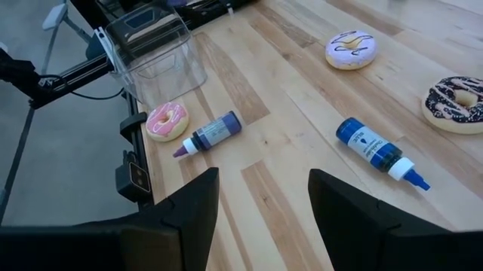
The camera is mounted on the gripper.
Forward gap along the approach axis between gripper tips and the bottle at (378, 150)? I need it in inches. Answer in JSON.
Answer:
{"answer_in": 6.8}
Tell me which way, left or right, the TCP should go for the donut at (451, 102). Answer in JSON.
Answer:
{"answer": "right"}
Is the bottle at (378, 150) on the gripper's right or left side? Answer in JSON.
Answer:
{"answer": "right"}
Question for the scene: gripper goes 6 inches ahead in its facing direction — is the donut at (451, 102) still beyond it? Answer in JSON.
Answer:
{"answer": true}
